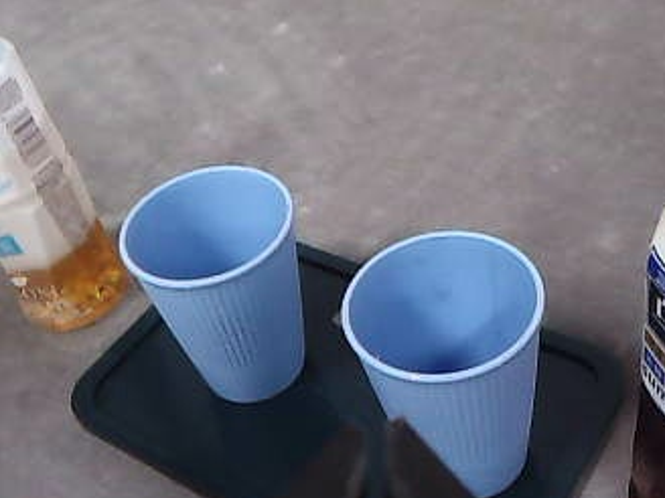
(1) Please compute the straight-line distance between the surface at [163, 337] and the surface at [347, 488].
Solution: 438 millimeters
(2) The surface at [601, 29] is how far from the camera?
Solution: Approximately 669 millimeters.
(3) Find the depth of the surface at [163, 337].
Solution: Maybe 528 millimeters.
